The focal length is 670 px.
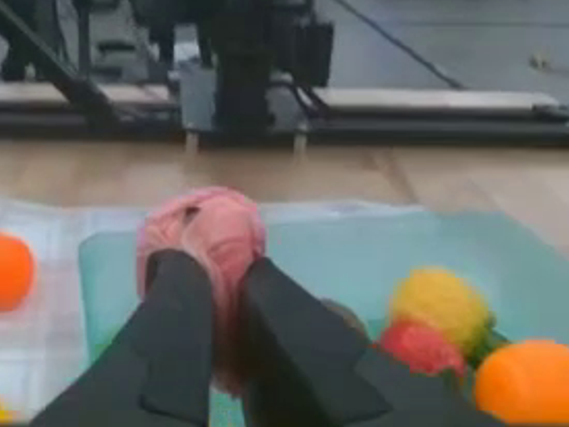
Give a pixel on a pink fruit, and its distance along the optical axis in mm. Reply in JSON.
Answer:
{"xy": [203, 235], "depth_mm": 106}

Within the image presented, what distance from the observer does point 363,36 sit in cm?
458.3

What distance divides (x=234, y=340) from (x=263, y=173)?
53.6 centimetres

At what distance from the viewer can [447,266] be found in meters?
0.430

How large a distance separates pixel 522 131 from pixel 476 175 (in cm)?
10.4

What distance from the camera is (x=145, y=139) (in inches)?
26.28

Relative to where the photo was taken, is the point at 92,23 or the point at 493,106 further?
the point at 493,106

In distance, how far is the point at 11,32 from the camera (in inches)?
23.46

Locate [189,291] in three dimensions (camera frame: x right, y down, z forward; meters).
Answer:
(-0.013, 0.010, 0.089)

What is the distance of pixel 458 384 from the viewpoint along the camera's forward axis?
0.346 m

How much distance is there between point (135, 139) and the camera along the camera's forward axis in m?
0.666

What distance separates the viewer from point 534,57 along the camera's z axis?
4.369 metres

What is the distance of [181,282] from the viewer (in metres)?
0.092

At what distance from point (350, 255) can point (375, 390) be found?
1.141 ft

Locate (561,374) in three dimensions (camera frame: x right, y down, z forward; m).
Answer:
(0.119, 0.070, 0.330)

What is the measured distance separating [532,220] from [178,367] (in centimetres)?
56.2

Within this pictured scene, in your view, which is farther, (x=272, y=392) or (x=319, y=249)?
(x=319, y=249)

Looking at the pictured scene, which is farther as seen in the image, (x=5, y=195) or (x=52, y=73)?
(x=52, y=73)
